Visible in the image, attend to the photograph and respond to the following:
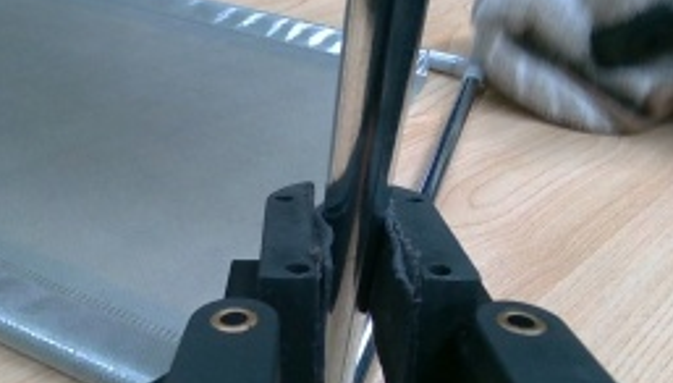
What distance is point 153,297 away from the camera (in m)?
0.181

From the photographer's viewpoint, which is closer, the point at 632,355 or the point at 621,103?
the point at 632,355

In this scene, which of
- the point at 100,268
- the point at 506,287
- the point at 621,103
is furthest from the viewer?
the point at 621,103

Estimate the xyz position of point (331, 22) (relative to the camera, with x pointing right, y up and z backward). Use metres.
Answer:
(-0.004, 0.116, -0.394)

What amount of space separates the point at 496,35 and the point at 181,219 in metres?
0.200

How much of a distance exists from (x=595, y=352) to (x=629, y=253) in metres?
0.061

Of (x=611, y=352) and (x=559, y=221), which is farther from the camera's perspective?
(x=559, y=221)

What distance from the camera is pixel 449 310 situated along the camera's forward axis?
0.076 m

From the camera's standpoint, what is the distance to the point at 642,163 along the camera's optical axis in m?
0.292

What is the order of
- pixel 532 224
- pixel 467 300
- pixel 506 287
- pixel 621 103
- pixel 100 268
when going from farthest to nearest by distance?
pixel 621 103 > pixel 532 224 > pixel 506 287 > pixel 100 268 > pixel 467 300

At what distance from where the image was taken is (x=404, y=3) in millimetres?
69

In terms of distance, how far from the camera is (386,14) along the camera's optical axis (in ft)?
0.227

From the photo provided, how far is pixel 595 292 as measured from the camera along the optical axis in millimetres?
213

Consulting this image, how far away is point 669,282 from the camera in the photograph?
0.730ft

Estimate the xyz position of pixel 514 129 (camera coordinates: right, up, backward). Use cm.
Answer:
(9.1, 3.2, -30.3)

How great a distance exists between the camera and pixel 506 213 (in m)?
0.244

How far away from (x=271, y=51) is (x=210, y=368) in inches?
11.96

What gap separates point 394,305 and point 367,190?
0.67 inches

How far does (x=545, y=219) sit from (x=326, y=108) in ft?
0.390

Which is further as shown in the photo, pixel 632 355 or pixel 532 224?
pixel 532 224

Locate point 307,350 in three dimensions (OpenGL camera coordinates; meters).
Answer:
(-0.004, -0.022, -0.078)

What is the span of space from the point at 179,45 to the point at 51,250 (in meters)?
0.180

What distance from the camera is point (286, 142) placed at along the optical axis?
0.265 m
